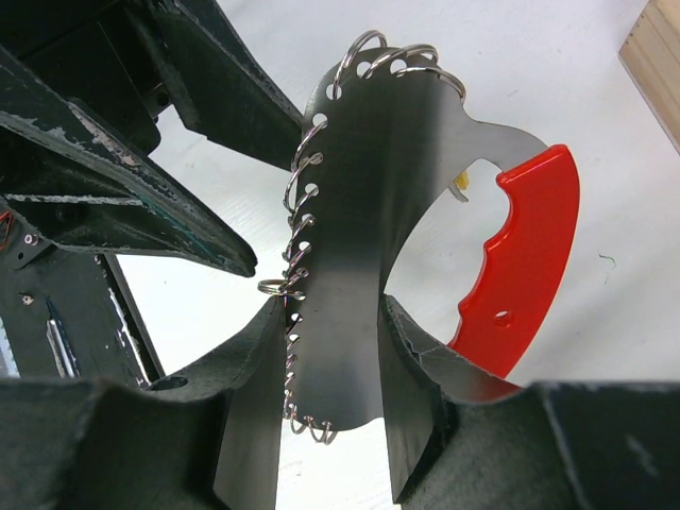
[request] Can you tell if pixel (445,197) is closer to the camera than pixel (75,337)? Return a boolean.
[reply] true
[request] Can you tell if pixel (466,325) is closer to the camera than pixel (354,28)? Return a boolean.
[reply] true
[request] Can you tell if pixel (608,362) is closer to the camera than pixel (547,283)? Return a boolean.
[reply] false
